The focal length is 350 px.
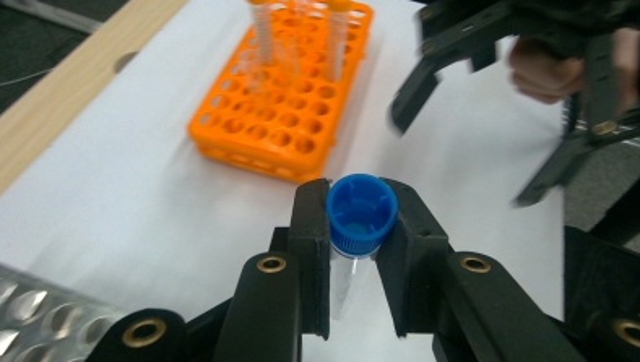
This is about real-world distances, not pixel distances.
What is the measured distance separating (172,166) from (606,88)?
333mm

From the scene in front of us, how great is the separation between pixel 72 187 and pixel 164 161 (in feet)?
0.280

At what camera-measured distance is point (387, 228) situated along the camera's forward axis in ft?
0.289

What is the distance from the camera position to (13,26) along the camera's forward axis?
1.421m

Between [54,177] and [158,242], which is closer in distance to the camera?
[158,242]

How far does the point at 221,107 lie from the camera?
13.21 inches

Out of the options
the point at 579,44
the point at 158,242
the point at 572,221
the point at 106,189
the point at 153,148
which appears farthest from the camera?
the point at 572,221

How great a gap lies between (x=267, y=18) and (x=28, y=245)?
0.283m

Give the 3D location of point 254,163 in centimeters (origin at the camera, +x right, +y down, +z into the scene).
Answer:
(-6.1, -1.7, 33.0)

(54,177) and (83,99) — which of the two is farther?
(83,99)

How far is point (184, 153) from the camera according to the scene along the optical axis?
1.161 ft

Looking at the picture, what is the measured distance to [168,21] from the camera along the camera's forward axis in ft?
1.502

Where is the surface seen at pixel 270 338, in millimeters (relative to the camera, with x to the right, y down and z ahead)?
(-7, 23, 52)

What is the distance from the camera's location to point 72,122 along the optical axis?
0.368 m

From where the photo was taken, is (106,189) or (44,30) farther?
(44,30)

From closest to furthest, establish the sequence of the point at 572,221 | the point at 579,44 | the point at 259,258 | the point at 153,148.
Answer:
the point at 259,258
the point at 579,44
the point at 153,148
the point at 572,221

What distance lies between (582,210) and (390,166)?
111.0 centimetres

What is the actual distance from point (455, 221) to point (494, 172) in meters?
0.076

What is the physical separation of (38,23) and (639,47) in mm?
1913

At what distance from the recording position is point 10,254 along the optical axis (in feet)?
0.962

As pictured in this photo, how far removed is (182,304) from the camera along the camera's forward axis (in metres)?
0.281

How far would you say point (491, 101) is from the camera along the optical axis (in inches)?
16.20

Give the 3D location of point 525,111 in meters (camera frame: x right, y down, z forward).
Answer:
(0.238, -0.081, 0.406)
